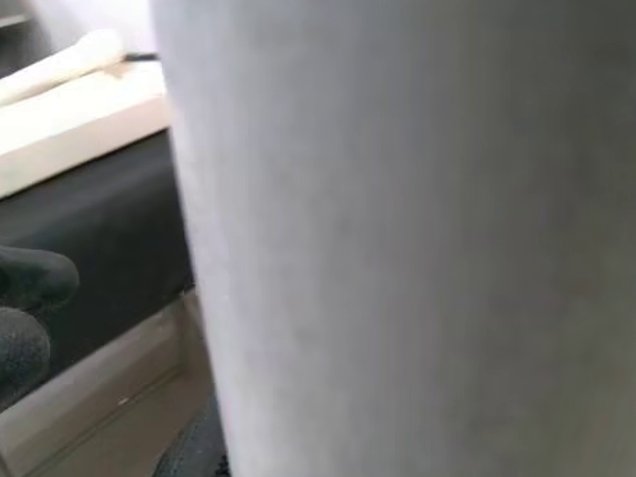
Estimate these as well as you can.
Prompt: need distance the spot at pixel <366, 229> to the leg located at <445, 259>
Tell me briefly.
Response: I'd say 0.4 inches.

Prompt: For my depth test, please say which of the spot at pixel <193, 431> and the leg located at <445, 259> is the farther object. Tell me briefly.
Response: The spot at pixel <193, 431> is deeper.

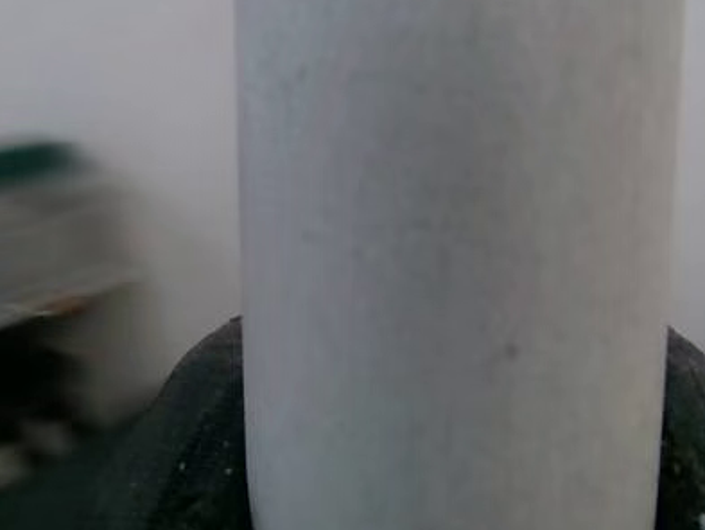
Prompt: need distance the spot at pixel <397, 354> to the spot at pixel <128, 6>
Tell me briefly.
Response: I'd say 34.0 inches.

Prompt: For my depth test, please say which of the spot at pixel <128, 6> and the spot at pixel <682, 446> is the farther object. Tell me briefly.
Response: The spot at pixel <128, 6> is deeper.

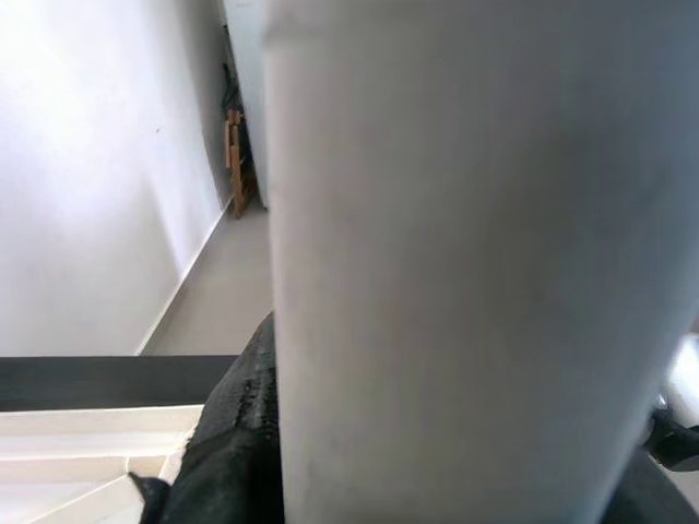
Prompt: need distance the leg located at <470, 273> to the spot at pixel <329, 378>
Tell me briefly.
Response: I'd say 1.0 inches.

